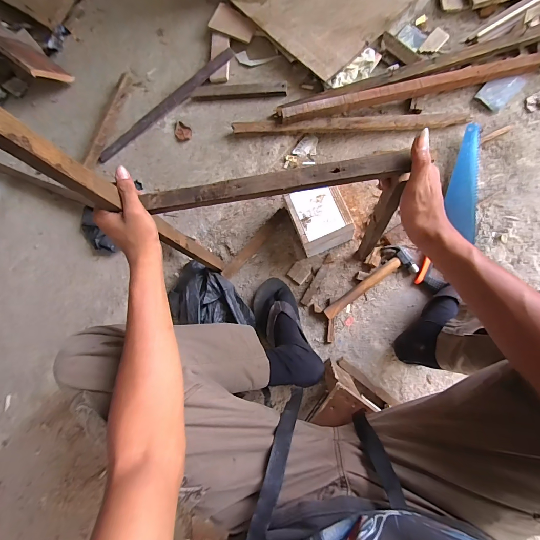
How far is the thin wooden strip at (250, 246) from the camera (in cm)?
78.8
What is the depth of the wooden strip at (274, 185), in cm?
37.8
